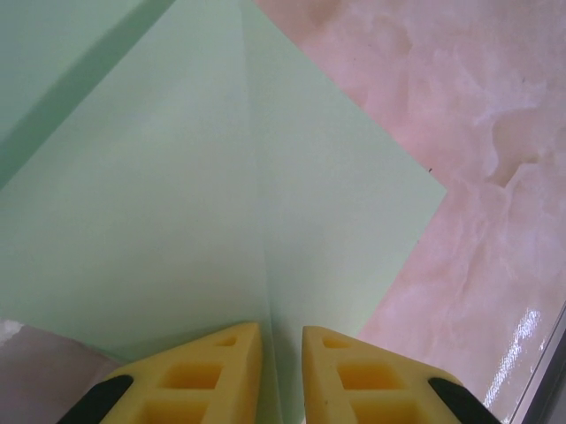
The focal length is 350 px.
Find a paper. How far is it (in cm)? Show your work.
Location: (215, 192)
Opposite edges: (66, 119), (365, 318)
Span in the image = sqrt((365 - 66)^2 + (318 - 119)^2) = 359 px
Real span ≈ 9.9 cm
Distance = focal length * real span / span in the image = 350 * 9.9 / 359 = 9.7 cm
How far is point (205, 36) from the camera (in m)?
0.092
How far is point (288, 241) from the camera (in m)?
0.100
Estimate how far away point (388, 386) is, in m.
0.068
